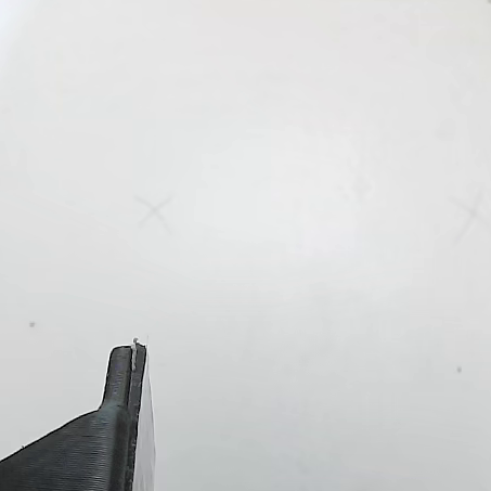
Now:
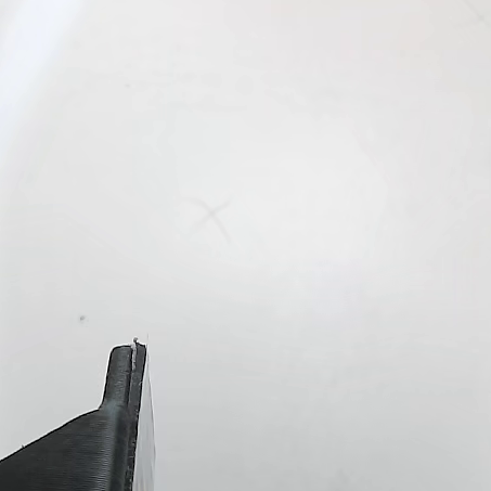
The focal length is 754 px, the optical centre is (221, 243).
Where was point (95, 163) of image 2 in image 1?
[37, 171]
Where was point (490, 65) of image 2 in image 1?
[438, 34]
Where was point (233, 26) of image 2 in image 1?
[168, 21]
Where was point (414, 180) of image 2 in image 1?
[361, 158]
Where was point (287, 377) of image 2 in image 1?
[238, 370]
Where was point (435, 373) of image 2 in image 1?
[393, 355]
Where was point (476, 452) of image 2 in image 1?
[443, 434]
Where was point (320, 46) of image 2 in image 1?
[257, 32]
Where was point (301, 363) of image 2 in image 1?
[252, 355]
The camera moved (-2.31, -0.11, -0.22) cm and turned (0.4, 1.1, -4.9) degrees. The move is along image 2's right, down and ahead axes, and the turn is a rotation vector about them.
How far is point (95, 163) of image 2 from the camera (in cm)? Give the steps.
In image 1: (37, 171)
Lens distortion: too large to triangulate
Estimated depth ≈ 25.3 cm
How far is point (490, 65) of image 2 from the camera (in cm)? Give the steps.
In image 1: (438, 34)
Lens distortion: too large to triangulate
Estimated depth ≈ 28.9 cm
